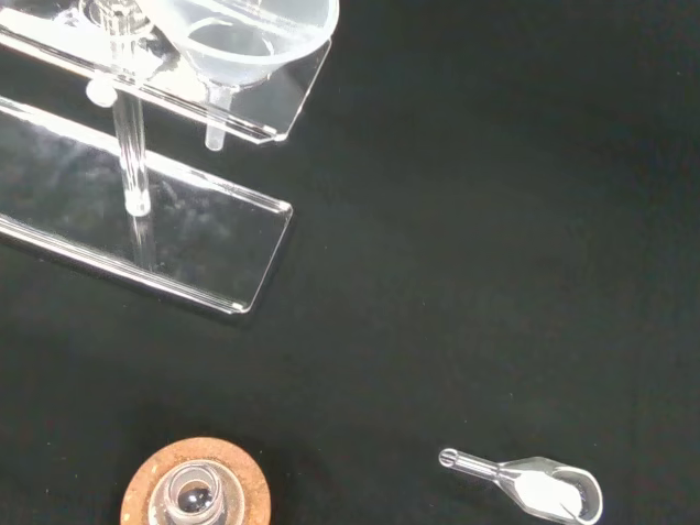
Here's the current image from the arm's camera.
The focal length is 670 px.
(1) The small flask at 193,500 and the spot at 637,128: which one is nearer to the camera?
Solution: the small flask at 193,500
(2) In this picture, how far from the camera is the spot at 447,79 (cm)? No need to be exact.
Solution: about 60 centimeters
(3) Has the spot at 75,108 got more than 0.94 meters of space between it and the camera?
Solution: no
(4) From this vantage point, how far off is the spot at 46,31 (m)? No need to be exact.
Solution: about 0.32 meters
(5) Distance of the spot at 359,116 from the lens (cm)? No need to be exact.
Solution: about 56 centimeters
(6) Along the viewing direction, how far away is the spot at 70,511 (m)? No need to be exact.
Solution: about 0.38 meters
